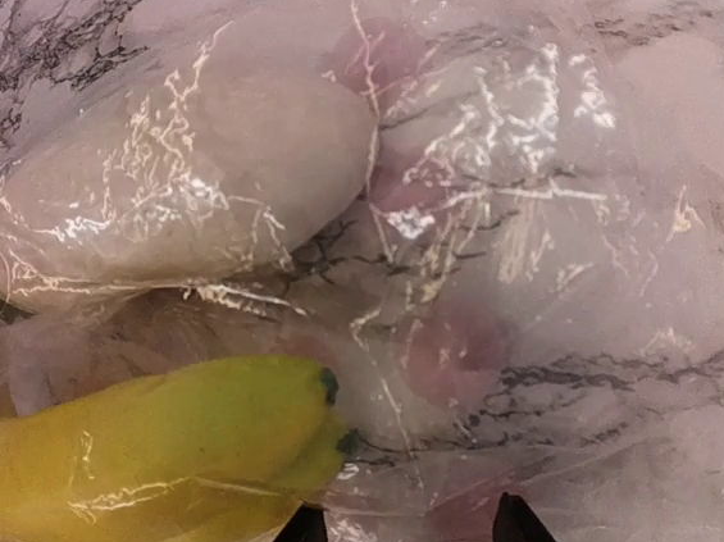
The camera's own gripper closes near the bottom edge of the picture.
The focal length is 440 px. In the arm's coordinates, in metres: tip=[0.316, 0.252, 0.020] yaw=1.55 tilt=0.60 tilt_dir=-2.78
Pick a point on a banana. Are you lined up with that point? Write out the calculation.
Banana: pixel (146, 469)
Where the gripper would land, going straight down: (419, 504)
Error right in the picture ≈ -0.040 m
Error up in the picture ≈ 0.018 m
Picture right, in the arm's axes = (cos(yaw), sin(yaw)) = (cos(1.55), sin(1.55)) = (0.021, 1.000)
Picture up, in the arm's axes = (-sin(yaw), cos(yaw)) = (-1.000, 0.021)
Move = error right * picture right + error up * picture up = -0.040 * (0.021, 1.000) + 0.018 * (-1.000, 0.021) = (-0.019, -0.040) m
Target = tip + move = (0.316, 0.252) + (-0.019, -0.040) = (0.297, 0.212) m
Distance to move = sqrt((-0.019)^2 + (-0.040)^2) = 0.044 m
Lined up (within 0.02 m)? 0.044 >= 0.02, so no
